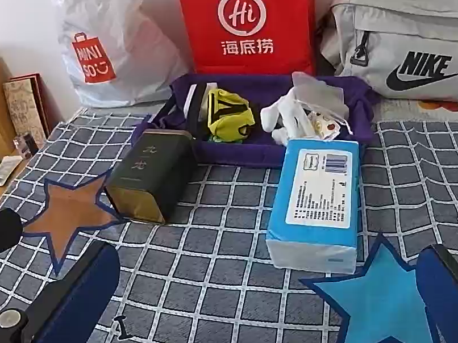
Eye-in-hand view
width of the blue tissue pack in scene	0.088 meters.
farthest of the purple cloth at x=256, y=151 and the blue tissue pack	The purple cloth.
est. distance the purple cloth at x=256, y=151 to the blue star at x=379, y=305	0.256 meters.
